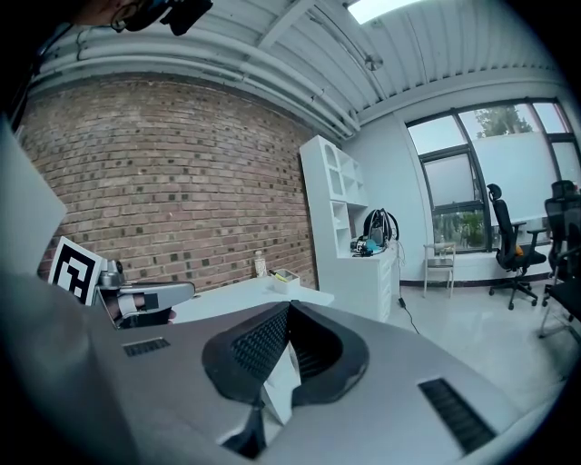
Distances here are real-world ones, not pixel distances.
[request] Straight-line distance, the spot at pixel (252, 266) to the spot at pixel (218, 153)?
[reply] About 85 cm
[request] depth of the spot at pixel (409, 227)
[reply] About 157 cm
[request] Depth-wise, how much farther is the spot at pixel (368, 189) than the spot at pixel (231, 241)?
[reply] About 107 cm
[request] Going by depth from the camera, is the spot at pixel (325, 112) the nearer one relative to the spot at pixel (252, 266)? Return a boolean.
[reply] False
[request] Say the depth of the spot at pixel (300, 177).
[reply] About 136 cm
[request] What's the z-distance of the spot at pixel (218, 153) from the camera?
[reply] About 83 cm
